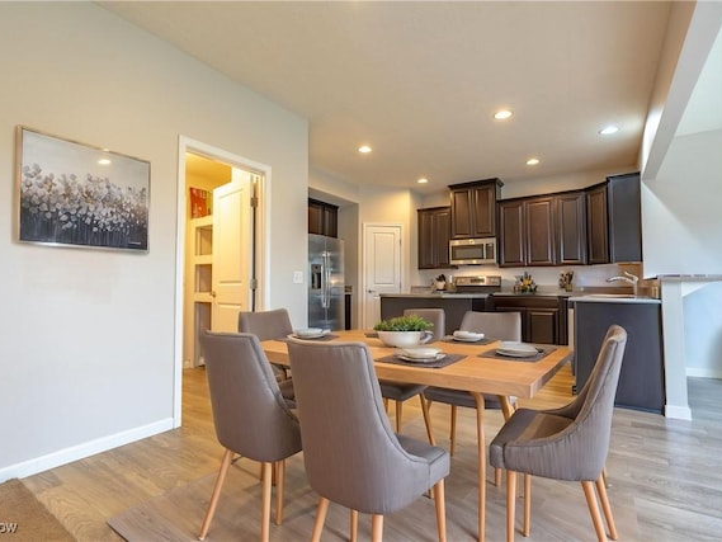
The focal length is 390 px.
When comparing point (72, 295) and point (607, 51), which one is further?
point (607, 51)

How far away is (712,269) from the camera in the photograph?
4.38 metres

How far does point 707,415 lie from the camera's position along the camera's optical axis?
310 centimetres

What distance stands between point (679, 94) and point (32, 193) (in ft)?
12.2

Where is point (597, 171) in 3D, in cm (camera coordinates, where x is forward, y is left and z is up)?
(560, -331, 139)

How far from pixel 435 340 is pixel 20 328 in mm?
2190

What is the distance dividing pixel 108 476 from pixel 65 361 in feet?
2.17

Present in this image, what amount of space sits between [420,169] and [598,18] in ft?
10.4

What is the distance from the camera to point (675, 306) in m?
3.06

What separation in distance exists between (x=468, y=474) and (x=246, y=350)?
146 centimetres

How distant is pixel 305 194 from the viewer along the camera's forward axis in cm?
379

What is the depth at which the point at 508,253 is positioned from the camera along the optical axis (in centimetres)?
596

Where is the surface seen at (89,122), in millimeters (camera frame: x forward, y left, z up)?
(2240, 1568, 856)

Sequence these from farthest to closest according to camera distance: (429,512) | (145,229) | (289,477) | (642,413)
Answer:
(642,413) > (145,229) > (289,477) > (429,512)

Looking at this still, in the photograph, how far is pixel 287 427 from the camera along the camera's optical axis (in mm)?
1453

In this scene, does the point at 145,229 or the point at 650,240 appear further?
the point at 650,240

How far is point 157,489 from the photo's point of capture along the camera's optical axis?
1.89 metres

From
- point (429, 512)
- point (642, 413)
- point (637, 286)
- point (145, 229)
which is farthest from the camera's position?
point (637, 286)

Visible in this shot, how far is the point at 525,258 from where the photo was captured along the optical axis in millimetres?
5831

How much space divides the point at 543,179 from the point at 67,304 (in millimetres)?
6004

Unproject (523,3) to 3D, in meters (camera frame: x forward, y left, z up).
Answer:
(2.26, -0.92, 1.52)

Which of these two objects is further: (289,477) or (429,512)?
(289,477)

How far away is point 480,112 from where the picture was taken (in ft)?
12.1
